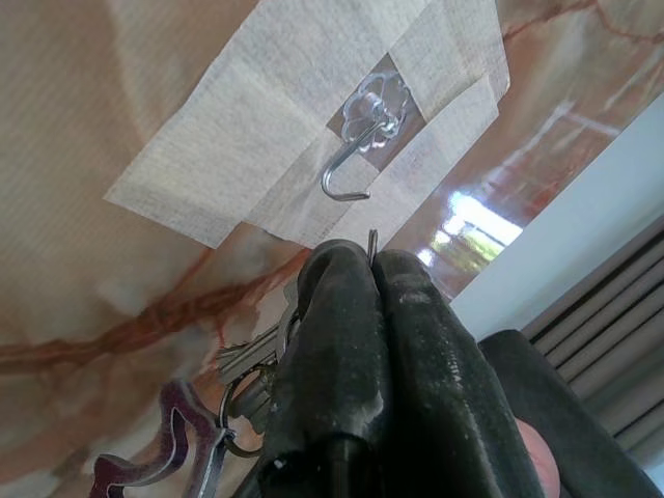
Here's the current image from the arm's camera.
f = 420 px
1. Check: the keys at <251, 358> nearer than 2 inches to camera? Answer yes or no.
no
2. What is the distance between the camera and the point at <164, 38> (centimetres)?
The camera is 7.5 centimetres from the point at <164, 38>.
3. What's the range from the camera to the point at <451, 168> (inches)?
6.5 inches, roughly.
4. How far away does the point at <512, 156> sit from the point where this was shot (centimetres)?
The camera is 18.9 centimetres from the point at <512, 156>.
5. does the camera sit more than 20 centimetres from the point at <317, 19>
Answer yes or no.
no
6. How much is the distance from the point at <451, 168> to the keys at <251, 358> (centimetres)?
They're about 10.4 centimetres apart.
